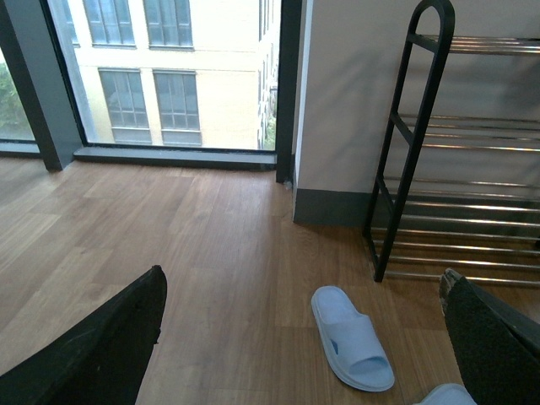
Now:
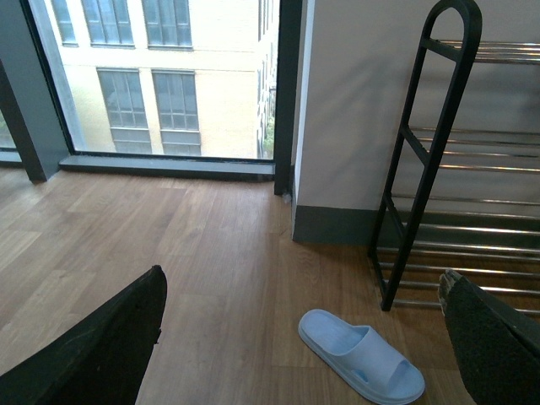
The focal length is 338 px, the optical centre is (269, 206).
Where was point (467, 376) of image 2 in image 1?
on the gripper
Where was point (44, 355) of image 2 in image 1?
on the gripper
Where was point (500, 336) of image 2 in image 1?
on the gripper
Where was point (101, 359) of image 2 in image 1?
on the gripper
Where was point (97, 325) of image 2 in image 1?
on the gripper
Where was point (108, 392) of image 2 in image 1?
on the gripper
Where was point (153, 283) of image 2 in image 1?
on the gripper
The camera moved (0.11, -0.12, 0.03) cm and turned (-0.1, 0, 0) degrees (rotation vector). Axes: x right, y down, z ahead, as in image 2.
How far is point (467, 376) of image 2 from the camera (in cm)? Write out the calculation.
In image 1: it moves with the camera, so can't triangulate
Depth ≈ 8.5 cm
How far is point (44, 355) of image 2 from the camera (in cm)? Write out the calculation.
In image 1: it moves with the camera, so can't triangulate
Depth ≈ 6.3 cm
